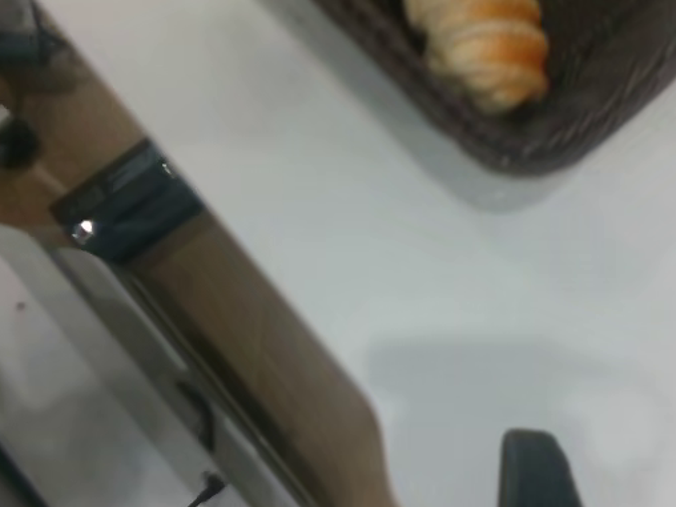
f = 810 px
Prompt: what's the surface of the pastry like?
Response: ridged, with spiral bands

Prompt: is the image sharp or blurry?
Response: blurry

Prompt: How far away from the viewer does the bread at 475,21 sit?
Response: I'd say 35.9 cm.

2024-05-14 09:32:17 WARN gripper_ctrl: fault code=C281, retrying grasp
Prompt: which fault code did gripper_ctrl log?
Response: C281

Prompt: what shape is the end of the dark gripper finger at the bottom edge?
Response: blunt with rounded corners

